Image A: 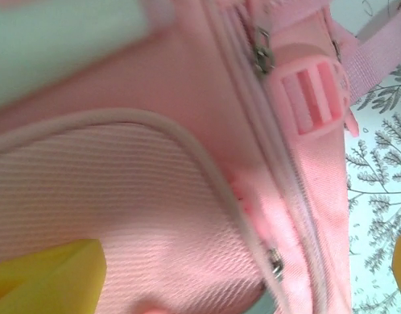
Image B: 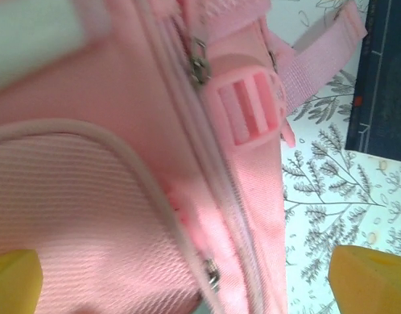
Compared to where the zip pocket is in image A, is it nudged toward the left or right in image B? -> left
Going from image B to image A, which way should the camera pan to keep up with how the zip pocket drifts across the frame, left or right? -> right
